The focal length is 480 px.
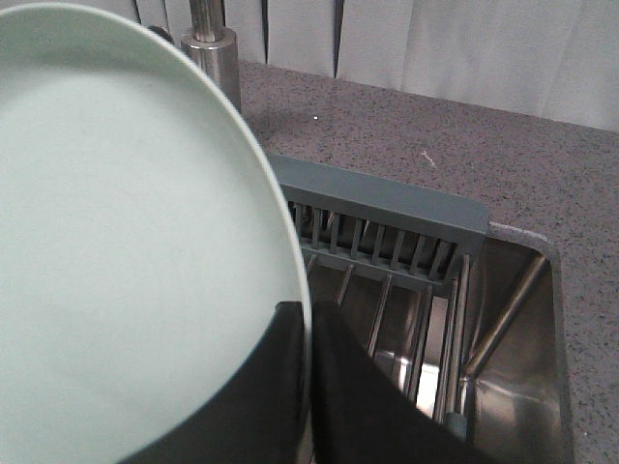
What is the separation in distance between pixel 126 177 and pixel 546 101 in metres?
0.433

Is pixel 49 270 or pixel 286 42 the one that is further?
pixel 286 42

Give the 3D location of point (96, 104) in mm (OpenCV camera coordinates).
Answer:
(-67, -36, 153)

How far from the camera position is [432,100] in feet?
1.610

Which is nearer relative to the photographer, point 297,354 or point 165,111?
point 297,354

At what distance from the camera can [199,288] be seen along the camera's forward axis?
145 millimetres

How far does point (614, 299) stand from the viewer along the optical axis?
315 millimetres

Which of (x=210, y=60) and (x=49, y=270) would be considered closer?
(x=49, y=270)

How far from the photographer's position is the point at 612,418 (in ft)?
0.842

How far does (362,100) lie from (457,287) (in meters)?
0.220

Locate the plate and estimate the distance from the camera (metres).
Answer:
(115,242), 0.153 metres

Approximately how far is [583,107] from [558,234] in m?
0.170

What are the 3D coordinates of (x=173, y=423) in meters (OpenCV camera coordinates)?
(-0.040, 0.061, 0.143)

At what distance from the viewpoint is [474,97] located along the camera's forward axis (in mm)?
481

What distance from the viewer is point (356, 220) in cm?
39.6

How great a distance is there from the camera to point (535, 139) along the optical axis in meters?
0.445

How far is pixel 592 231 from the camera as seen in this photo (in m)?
0.361

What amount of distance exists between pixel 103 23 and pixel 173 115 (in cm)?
3.0
